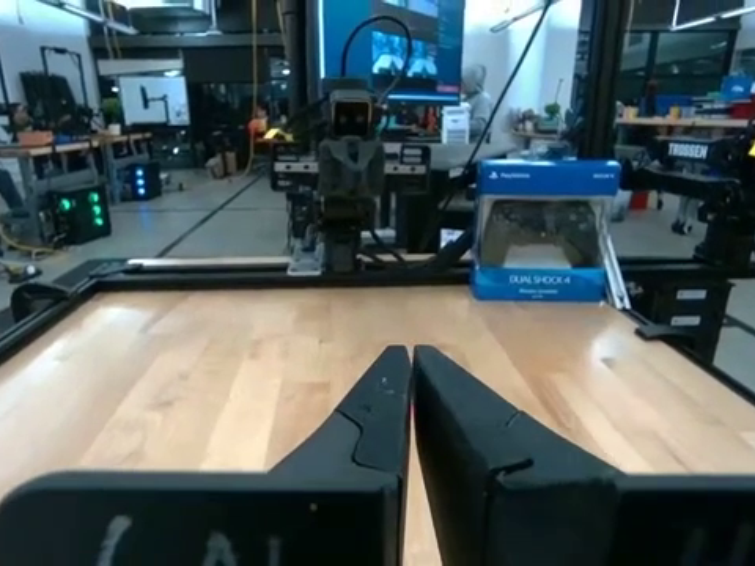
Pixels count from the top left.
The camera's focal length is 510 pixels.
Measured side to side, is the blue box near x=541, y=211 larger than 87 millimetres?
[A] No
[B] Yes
[B]
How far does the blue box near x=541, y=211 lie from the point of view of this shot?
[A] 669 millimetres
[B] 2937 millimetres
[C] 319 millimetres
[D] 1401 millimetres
[A]
